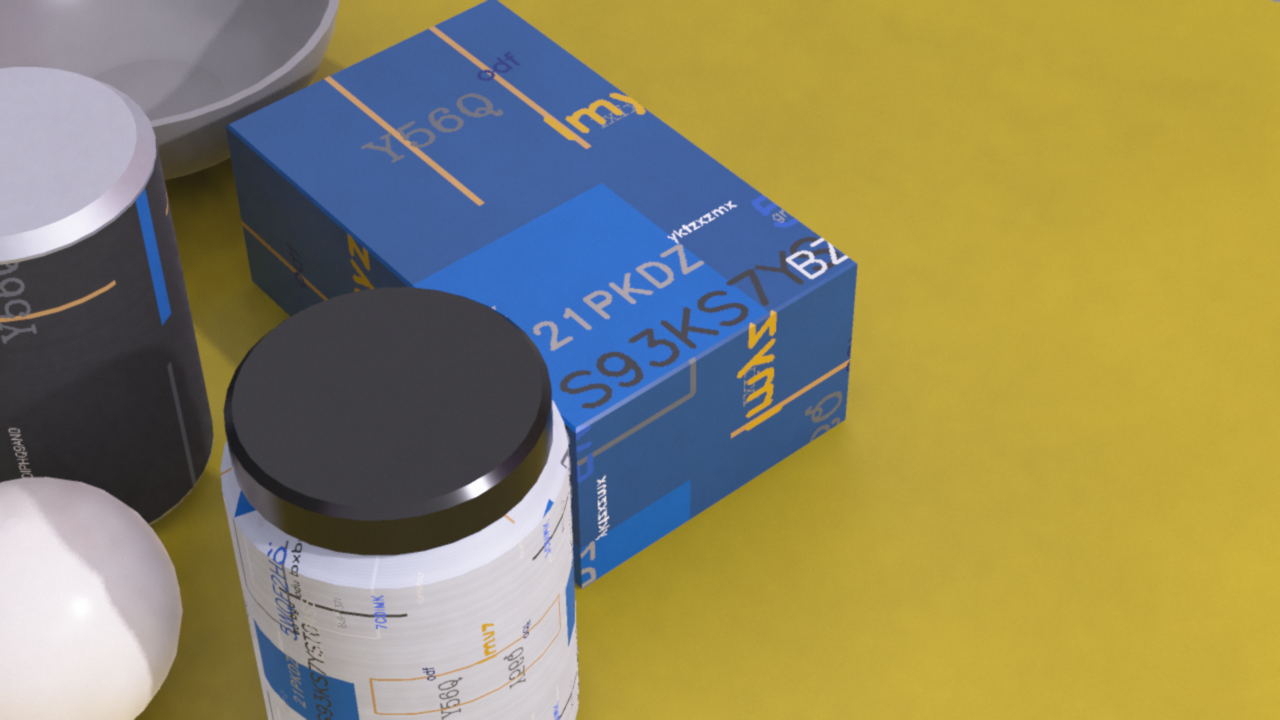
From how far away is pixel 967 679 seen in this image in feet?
1.887

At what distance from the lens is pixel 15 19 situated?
745mm

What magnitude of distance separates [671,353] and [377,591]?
0.125 m

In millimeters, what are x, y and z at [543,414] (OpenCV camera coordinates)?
(-21, 12, 487)

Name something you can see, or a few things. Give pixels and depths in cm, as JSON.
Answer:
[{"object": "jar", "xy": [403, 514], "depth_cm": 46.7}]

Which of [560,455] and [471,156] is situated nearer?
[560,455]

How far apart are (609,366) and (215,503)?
4.88 inches

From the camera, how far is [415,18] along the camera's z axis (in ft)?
2.552

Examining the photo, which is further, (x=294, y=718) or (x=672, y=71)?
(x=672, y=71)

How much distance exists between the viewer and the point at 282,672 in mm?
515

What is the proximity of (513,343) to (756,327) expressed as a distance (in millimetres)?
100

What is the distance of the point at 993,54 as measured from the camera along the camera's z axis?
0.761m

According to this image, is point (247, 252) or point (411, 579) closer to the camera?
point (411, 579)

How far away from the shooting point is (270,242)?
0.656 m

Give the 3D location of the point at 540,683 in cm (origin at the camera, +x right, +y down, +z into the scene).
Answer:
(-2.3, 7.4, 52.5)

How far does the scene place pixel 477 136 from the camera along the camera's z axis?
2.088ft

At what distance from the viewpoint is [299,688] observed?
20.21 inches

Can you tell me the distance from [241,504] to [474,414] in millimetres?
54
